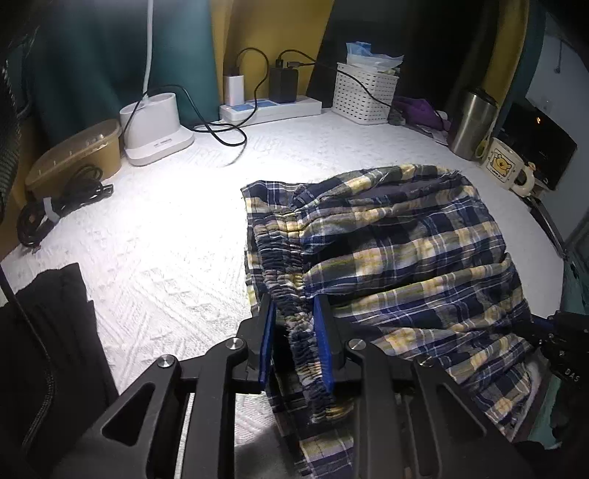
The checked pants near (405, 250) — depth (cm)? 14 centimeters
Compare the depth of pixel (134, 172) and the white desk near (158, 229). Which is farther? Pixel (134, 172)
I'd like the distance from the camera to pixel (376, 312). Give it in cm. 13 centimeters
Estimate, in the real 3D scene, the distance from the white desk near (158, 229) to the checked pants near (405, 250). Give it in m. 0.20 meters
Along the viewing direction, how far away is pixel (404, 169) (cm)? 16 centimeters
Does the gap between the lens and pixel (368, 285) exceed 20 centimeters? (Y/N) N
